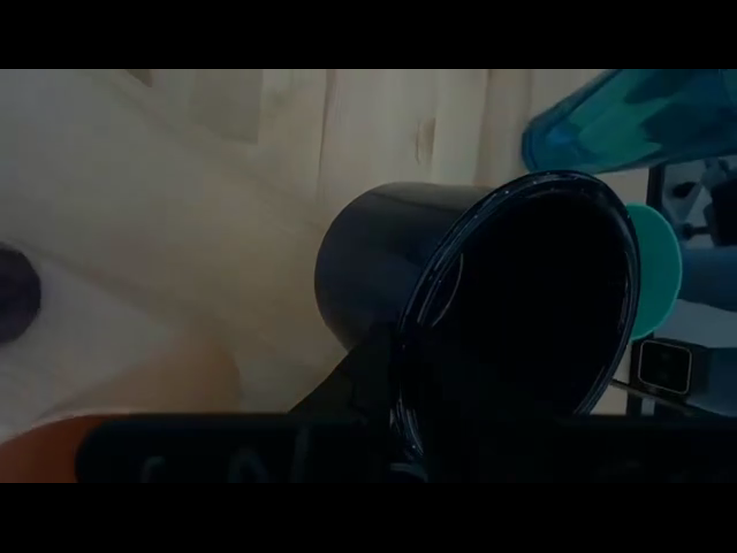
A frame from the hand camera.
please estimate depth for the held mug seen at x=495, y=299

6.8 inches

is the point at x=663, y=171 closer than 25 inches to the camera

Yes

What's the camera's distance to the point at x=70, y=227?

8.0 inches

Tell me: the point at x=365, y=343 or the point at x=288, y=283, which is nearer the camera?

The point at x=365, y=343

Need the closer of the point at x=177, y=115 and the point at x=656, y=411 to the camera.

The point at x=177, y=115

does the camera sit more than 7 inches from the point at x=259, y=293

Yes

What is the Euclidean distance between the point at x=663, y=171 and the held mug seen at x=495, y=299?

13.5 inches

